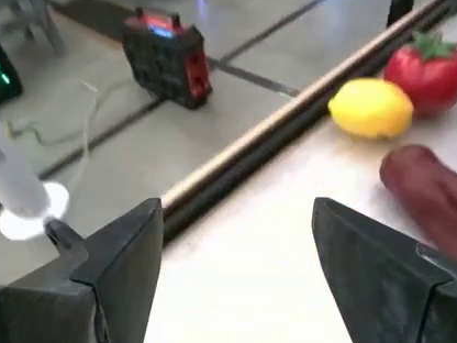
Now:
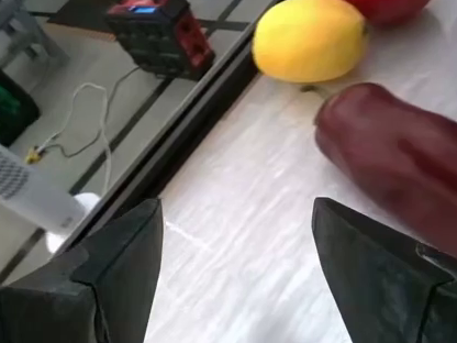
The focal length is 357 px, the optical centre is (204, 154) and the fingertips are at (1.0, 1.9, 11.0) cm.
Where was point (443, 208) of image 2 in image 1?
[456, 228]
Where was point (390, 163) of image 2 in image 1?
[431, 196]
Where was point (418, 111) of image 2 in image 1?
[449, 169]
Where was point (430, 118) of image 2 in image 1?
[455, 175]
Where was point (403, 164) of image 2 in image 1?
[439, 198]
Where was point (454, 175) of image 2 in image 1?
out of view
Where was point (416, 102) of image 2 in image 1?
[448, 164]
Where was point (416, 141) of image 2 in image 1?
[448, 186]
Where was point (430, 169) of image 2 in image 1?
[454, 205]
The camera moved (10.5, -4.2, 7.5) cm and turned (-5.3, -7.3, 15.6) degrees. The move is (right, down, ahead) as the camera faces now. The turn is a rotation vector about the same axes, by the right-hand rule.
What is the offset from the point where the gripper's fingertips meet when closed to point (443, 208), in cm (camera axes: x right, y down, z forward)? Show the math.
Same point in image 1: (456, 228)
Lens distortion: small
Without the rotation = (456, 228) rotated by (5.3, 7.3, -15.6) degrees = (537, 117)
Disparity in x = 537 - 443 = 94 px
Pixels from centre = 537 - 204 = 333 px
Depth = (focal length * move right - pixels from centre * move ahead) / disparity = (357 * 10.5 - 333 * 7.5) / 94 = (3748.5 - 2497.5) / 94 = 1251 / 94 = 13.3 cm
Right of the camera = (x - centre x) * depth / focal length = (443 - 204) * 13.3 / 357 = 8.9 cm
Down from the camera = (y - centre y) * depth / focal length = (208 - 154) * 13.3 / 357 = 2.0 cm
Offset = (right, down, depth) - fingertips = (8.9, 2.0, 13.3) - (1.0, 1.9, 11.0) = (7.9, 0.1, 2.3) cm
Between the fingers? no
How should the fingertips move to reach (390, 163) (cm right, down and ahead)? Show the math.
Same point in image 1: (431, 196)
Lens distortion: small
Without the rotation = (431, 196) rotated by (5.3, 7.3, -15.6) degrees = (500, 90)
Disparity in x = 500 - 390 = 110 px
Pixels from centre = 500 - 204 = 296 px
Depth = (focal length * move right - pixels from centre * move ahead) / disparity = (357 * 10.5 - 296 * 7.5) / 110 = (3748.5 - 2220) / 110 = 1528.5 / 110 = 13.9 cm
Right of the camera = (x - centre x) * depth / focal length = (390 - 204) * 13.9 / 357 = 7.2 cm
Down from the camera = (y - centre y) * depth / focal length = (163 - 154) * 13.9 / 357 = 0.4 cm
Offset = (right, down, depth) - fingertips = (7.2, 0.4, 13.9) - (1.0, 1.9, 11.0) = (6.2, -1.5, 2.9) cm
Between the fingers? no
